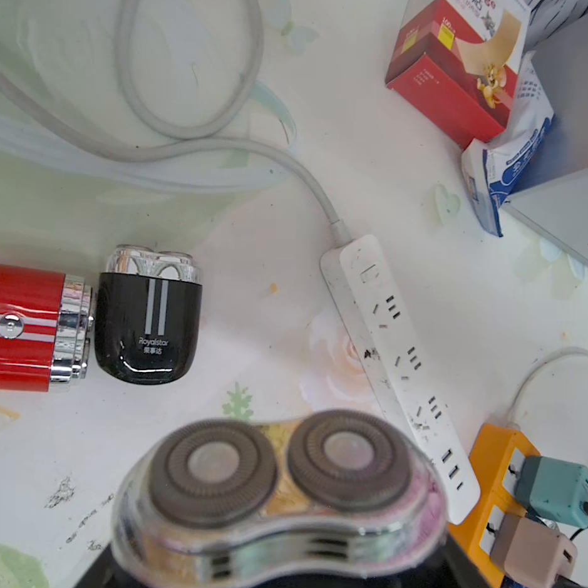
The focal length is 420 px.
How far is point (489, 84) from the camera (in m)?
0.36
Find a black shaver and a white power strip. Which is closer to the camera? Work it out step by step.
Black shaver: at (148, 322), depth ≈ 22.4 cm
White power strip: at (397, 368), depth ≈ 31.3 cm
Comparison: 22.4 < 31.3
Closer: black shaver
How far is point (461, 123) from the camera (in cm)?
37.5
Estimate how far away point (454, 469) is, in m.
0.33
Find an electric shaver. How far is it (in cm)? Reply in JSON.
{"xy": [281, 510], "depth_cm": 6.5}
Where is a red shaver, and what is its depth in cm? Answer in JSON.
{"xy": [2, 329], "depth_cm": 19.5}
